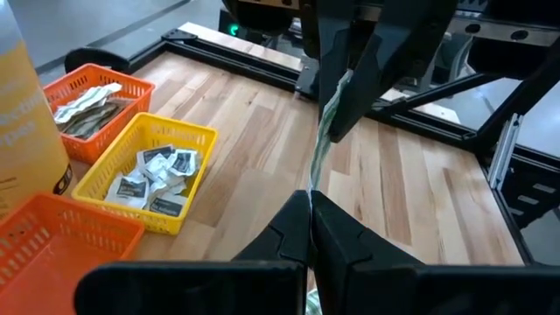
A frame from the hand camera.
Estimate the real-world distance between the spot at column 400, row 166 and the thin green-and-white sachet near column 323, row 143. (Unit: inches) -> 17.6
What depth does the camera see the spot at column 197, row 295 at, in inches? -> 1.4
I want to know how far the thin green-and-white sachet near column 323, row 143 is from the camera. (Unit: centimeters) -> 12.6
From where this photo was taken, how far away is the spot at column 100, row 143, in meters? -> 0.352
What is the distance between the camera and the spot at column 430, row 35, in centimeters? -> 13.7
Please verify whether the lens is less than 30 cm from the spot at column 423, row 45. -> yes
